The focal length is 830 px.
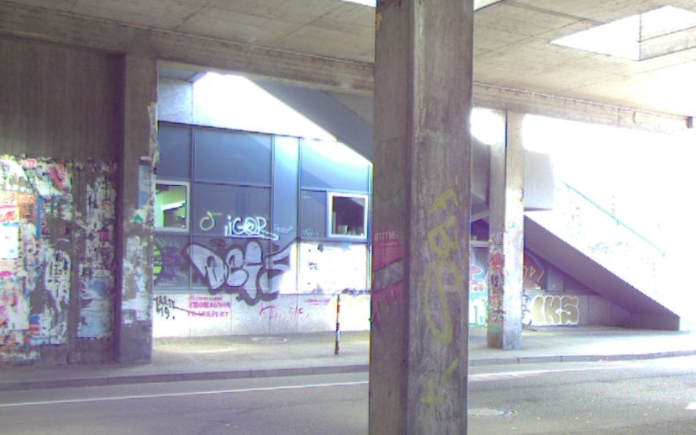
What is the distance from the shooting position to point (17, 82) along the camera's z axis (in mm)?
12160

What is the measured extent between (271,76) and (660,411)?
886 centimetres

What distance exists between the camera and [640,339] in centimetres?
1674

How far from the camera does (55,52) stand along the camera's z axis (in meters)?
12.4

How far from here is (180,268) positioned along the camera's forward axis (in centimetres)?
1665

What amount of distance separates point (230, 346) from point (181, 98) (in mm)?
5140

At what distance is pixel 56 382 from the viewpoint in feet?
35.5

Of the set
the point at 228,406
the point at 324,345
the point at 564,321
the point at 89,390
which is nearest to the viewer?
the point at 228,406

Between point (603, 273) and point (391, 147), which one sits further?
point (603, 273)

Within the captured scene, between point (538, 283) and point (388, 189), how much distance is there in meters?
16.2

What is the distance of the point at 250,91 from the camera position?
17352 millimetres

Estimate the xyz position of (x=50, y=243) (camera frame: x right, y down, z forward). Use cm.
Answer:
(-426, 37, 1226)

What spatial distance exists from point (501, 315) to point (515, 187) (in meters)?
2.41

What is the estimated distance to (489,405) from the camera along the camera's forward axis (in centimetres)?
863

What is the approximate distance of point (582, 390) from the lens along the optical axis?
32.2 ft

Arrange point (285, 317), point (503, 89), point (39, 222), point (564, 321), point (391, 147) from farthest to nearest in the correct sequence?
point (564, 321) > point (285, 317) > point (503, 89) > point (39, 222) > point (391, 147)

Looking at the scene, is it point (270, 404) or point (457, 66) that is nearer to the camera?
point (457, 66)

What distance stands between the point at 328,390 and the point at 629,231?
594 inches

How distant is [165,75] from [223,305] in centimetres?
449

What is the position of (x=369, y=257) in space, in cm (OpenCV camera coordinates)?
(15, 26, 559)

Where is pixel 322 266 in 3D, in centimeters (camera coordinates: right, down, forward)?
(-53, 103, 1805)

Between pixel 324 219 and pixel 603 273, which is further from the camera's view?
pixel 603 273

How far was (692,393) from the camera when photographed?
31.0 feet
